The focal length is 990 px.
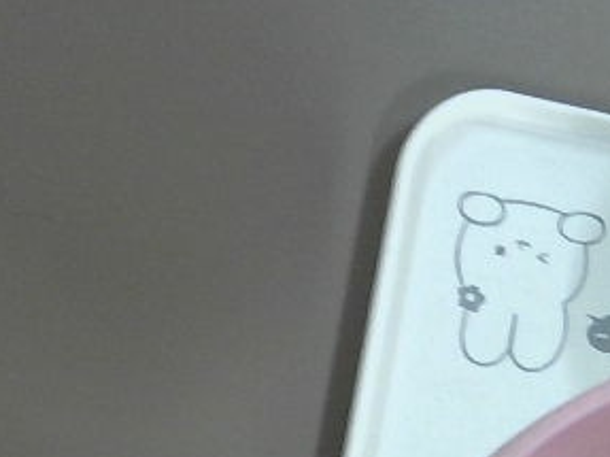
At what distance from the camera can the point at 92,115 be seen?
0.327 m

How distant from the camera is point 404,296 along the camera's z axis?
0.350 metres

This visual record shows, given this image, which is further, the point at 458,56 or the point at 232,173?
the point at 458,56

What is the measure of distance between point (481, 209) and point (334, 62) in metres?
0.075

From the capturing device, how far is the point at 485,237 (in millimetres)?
359

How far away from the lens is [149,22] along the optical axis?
1.091 feet

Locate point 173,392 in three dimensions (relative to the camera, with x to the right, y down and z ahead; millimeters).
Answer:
(-44, 55, 330)

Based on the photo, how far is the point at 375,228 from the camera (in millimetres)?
350

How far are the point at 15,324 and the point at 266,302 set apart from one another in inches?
3.27

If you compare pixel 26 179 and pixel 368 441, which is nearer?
pixel 26 179

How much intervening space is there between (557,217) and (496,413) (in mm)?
76

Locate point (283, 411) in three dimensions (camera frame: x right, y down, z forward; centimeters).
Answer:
(-0.7, 6.3, 34.0)

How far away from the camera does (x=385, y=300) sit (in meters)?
0.344

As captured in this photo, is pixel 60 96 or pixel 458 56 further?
pixel 458 56

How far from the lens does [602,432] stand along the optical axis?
0.190 meters

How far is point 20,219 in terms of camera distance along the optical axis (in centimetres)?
31.9

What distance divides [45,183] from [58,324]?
0.046 metres

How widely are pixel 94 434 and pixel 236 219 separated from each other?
3.37 inches

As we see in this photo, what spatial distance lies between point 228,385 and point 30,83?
119 millimetres

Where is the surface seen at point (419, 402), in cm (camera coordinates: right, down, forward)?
(4.1, 6.2, 35.0)

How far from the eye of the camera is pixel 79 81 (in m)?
0.326
